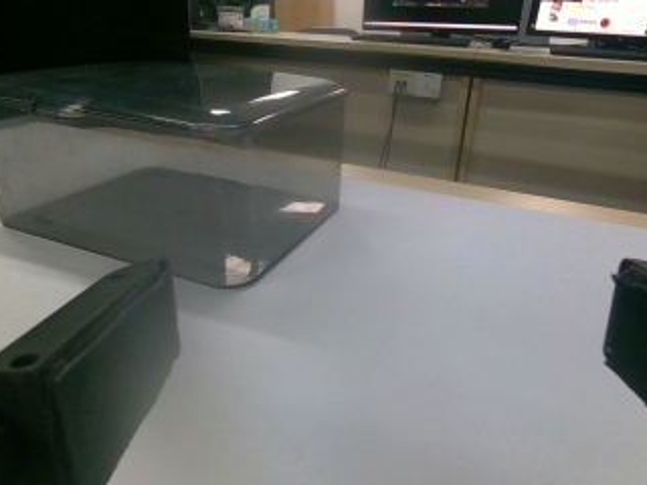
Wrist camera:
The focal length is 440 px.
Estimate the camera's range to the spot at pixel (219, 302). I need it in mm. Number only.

262

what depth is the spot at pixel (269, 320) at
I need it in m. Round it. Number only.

0.25

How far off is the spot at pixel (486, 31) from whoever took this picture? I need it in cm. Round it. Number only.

158

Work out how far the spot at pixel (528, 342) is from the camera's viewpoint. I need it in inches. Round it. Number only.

9

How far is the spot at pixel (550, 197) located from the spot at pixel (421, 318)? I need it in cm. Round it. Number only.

139

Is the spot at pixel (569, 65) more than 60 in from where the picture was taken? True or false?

false

